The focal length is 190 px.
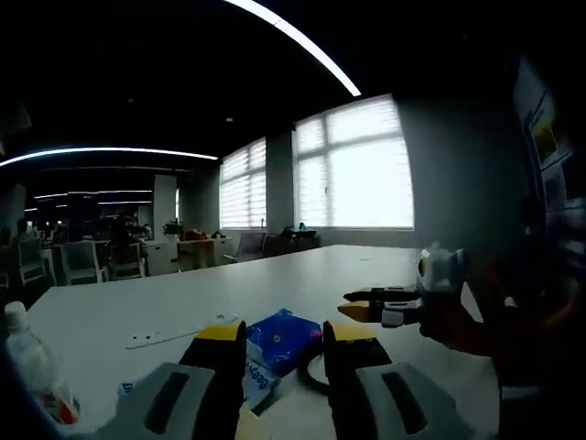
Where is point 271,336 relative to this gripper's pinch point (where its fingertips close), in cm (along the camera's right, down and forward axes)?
(-2.9, 12.5, 16.5)

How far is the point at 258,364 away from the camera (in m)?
0.238

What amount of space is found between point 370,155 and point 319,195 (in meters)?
0.958

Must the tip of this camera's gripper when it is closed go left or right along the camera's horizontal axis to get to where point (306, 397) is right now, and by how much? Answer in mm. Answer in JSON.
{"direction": "right", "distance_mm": 24}

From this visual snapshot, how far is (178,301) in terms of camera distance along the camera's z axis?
512 mm

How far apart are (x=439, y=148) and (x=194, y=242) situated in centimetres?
371.7

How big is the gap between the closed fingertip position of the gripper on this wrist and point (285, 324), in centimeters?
22.6

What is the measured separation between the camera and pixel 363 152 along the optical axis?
7.506 ft

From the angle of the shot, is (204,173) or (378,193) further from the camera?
(204,173)

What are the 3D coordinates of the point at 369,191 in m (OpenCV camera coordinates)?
(1.000, -0.506, 2.278)

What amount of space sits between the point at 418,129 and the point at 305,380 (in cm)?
254.1

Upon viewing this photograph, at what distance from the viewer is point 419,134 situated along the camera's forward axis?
1.696 meters

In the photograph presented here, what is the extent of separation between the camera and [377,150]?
2.152 m

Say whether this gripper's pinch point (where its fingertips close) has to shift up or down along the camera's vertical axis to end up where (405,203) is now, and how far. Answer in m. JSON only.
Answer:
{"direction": "up", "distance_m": 0.379}

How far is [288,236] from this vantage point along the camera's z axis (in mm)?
2631

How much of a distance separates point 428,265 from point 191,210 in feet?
20.470

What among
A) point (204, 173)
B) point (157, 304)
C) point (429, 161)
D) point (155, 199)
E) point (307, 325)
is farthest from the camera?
point (204, 173)

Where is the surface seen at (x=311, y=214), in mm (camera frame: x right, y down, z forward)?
(321, -257, 2893)

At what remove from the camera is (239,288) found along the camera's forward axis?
683 millimetres

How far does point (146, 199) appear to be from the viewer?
4.440 metres

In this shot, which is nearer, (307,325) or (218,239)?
(307,325)

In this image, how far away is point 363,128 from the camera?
2.253 meters

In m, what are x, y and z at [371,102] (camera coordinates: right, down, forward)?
(1.135, -1.805, 2.104)

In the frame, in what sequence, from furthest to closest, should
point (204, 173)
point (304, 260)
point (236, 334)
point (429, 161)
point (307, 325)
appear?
point (204, 173)
point (429, 161)
point (304, 260)
point (307, 325)
point (236, 334)

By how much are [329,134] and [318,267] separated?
2346mm

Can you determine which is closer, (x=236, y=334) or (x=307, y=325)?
(x=236, y=334)

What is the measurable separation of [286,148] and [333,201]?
1.282 meters
